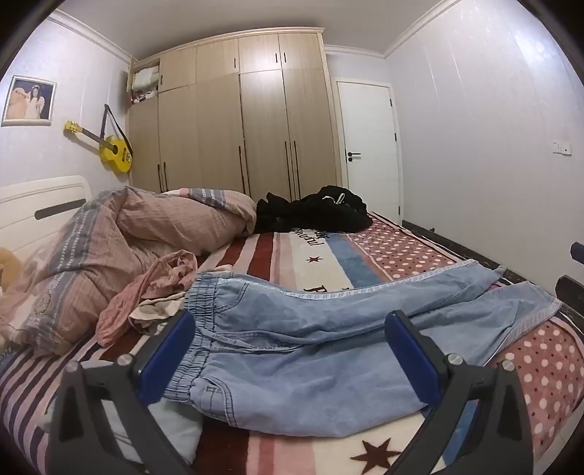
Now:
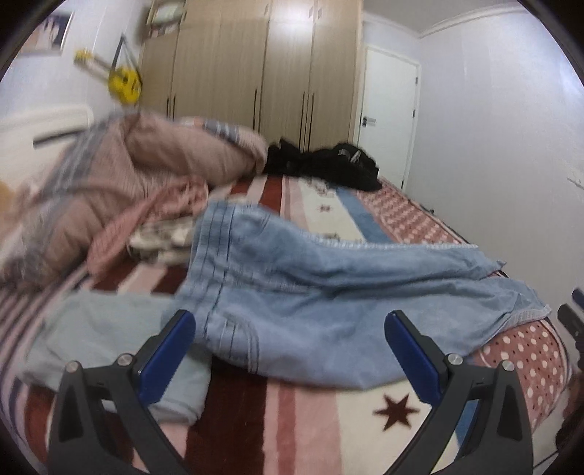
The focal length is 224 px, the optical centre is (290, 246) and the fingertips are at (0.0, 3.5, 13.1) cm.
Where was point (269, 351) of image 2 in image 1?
[242, 410]
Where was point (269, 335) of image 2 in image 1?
[245, 395]
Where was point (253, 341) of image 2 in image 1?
[228, 402]
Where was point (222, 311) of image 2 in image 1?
[205, 376]
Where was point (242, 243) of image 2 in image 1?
[225, 312]
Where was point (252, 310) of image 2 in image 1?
[234, 373]
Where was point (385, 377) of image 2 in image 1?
[363, 425]
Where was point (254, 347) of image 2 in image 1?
[229, 407]
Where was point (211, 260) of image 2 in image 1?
[198, 331]
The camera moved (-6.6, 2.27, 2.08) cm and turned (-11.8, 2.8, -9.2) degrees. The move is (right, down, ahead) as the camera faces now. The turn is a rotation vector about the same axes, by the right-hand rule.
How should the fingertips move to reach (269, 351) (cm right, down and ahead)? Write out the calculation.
In image 1: (242, 410)
Lens distortion: too large to triangulate
Depth ≈ 19.9 cm
Right of the camera ≈ -2.1 cm
Down from the camera ≈ 10.1 cm
Offset = (right, down, depth) − fingertips = (-2.1, 10.1, 19.9) − (0.0, 3.5, 13.1) = (-2.1, 6.6, 6.8) cm
Between the fingers? no
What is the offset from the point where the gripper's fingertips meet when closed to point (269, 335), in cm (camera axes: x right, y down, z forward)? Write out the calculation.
In image 1: (245, 395)
Lens distortion: too large to triangulate
Depth ≈ 21.6 cm
Right of the camera ≈ -2.1 cm
Down from the camera ≈ 9.1 cm
Offset = (right, down, depth) − fingertips = (-2.1, 9.1, 21.6) − (0.0, 3.5, 13.1) = (-2.1, 5.6, 8.5) cm
Between the fingers? no
